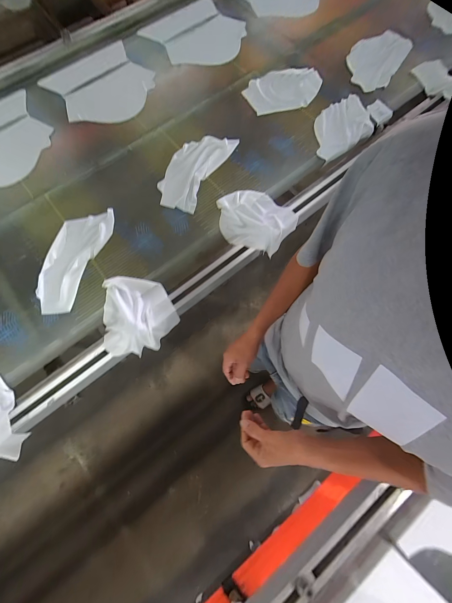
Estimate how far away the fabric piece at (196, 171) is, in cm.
92.4
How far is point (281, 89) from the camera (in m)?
1.030
